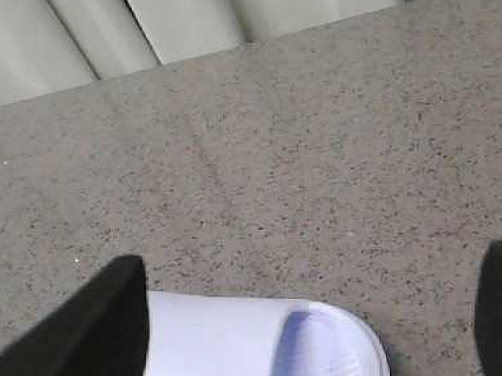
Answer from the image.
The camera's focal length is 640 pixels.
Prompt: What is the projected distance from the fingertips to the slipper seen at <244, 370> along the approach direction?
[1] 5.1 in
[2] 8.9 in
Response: 1

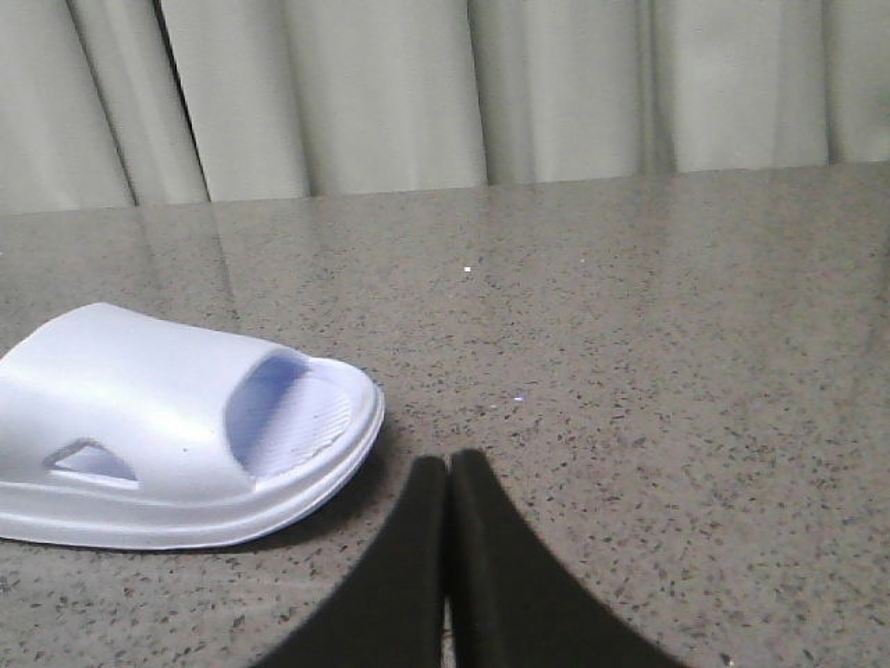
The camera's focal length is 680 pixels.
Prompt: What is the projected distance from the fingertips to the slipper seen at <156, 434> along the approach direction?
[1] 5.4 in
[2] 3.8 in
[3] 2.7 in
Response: 2

